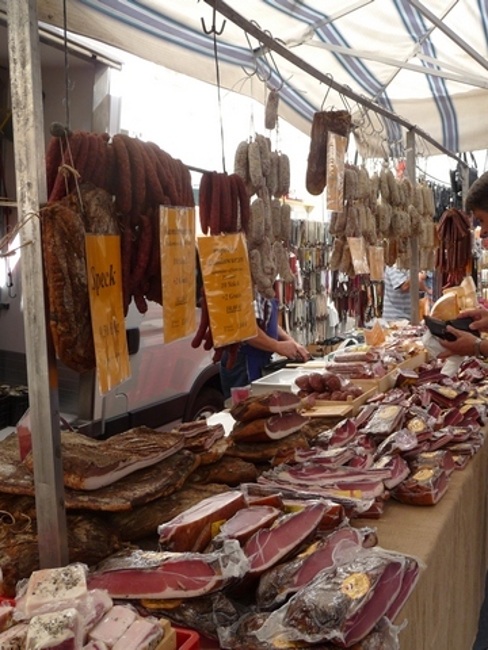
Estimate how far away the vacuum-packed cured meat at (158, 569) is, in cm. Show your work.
Edge pixels: (88, 582), (248, 565)
Physical span ~ 27.8 cm
Span in the image = sqrt((248 - 88)**2 + (582 - 565)**2) = 161 px
Focal length ~ 700 px
Depth = focal length * physical span / span in the image = 700 * 27.8 / 161 = 120.9 cm
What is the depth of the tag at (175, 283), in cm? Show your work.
Edge pixels: (178, 206), (178, 339)
Physical span ~ 29.3 cm
Span in the image = 339 - 206 = 133 px
Depth = focal length * physical span / span in the image = 700 * 29.3 / 133 = 154.2 cm
